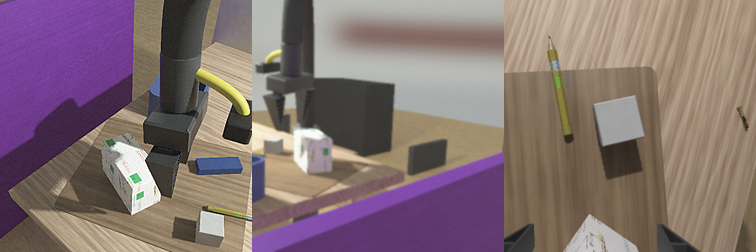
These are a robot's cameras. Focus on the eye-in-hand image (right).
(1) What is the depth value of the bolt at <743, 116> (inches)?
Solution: It's about 9.2in away.
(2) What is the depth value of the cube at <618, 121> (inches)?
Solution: It's about 6.8in away.
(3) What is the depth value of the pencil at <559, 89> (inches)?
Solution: It's about 7.4in away.
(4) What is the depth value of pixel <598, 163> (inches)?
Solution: It's about 8.0in away.
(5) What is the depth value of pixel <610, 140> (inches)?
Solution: It's about 6.7in away.
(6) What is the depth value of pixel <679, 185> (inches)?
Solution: It's about 8.7in away.
